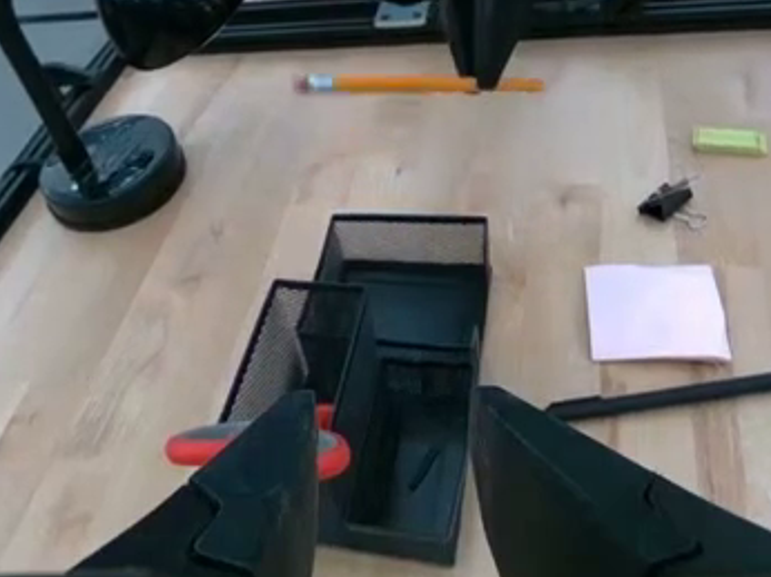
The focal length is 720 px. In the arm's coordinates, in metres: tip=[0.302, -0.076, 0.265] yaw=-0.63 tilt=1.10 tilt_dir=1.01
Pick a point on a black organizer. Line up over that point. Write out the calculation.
Black organizer: pixel (366, 337)
Going straight down, the gripper lands: below the image
Error right in the image ≈ -0.015 m
Error up in the image ≈ 0.178 m
Image right, in the arm's axes = (cos(yaw), sin(yaw)) = (cos(-0.63), sin(-0.63)) = (0.808, -0.589)
Image up, in the arm's axes = (-sin(yaw), cos(yaw)) = (0.589, 0.808)
Move = error right × image right + error up × image up = -0.015 × (0.808, -0.589) + 0.178 × (0.589, 0.808) = (0.093, 0.153) m
New position = tip + move = (0.302, -0.076) + (0.093, 0.153) = (0.395, 0.077) m
Distance to move = √(0.093² + 0.153²) = 0.179 m
Lined up before the move (within 0.02 m)? 0.179 ≥ 0.02, so no
